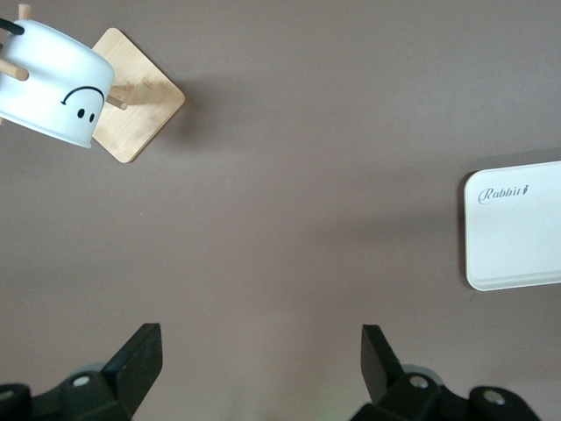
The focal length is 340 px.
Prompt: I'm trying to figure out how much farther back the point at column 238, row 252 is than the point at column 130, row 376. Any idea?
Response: 49.7cm

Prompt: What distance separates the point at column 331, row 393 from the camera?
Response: 66.5cm

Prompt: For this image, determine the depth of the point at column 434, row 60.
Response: 55.7cm

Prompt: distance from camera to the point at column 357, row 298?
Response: 63.0cm

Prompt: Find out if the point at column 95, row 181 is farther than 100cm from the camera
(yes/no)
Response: No

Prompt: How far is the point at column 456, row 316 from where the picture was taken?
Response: 63.4cm

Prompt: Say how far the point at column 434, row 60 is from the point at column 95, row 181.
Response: 61.7cm

